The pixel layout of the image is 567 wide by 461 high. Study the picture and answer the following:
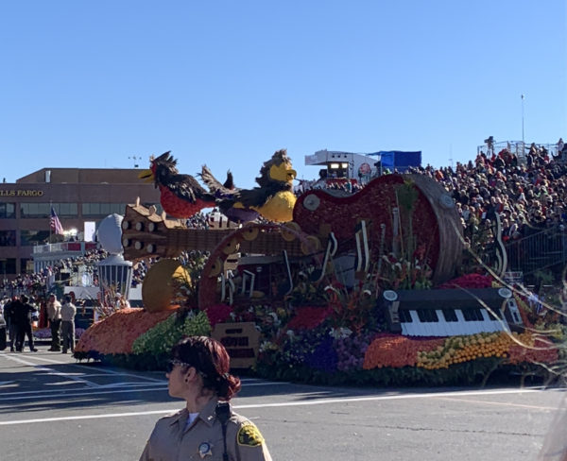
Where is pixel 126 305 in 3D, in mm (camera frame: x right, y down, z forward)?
(-3737, 1784, 21719)

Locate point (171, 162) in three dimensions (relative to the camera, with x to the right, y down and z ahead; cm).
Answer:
(-249, -152, 2031)

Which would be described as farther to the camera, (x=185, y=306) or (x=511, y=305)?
(x=185, y=306)

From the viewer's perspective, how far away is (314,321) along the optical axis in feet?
50.9

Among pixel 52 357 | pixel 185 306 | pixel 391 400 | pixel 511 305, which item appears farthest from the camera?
pixel 52 357

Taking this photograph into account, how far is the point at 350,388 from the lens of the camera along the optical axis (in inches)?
551

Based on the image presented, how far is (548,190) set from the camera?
920 inches

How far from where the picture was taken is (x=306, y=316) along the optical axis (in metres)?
15.8

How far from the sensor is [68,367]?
19.2 m

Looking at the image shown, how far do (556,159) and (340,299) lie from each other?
49.3 feet

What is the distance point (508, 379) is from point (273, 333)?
402cm

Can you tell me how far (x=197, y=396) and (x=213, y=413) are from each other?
0.10m

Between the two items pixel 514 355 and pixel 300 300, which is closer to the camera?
pixel 514 355

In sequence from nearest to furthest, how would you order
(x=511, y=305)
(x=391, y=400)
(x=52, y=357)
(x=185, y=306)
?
(x=391, y=400), (x=511, y=305), (x=185, y=306), (x=52, y=357)

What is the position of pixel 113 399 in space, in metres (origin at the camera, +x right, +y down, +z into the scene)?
(-2.41, 2.39, 12.97)

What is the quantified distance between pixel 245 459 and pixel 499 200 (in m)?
18.7

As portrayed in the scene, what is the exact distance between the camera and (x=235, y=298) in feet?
58.6

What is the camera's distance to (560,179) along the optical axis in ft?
78.9

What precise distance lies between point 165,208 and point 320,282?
5.06 meters

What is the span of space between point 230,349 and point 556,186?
11803 mm

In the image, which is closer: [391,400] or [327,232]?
[391,400]

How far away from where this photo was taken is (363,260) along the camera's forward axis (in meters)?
16.8

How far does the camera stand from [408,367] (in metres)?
14.0
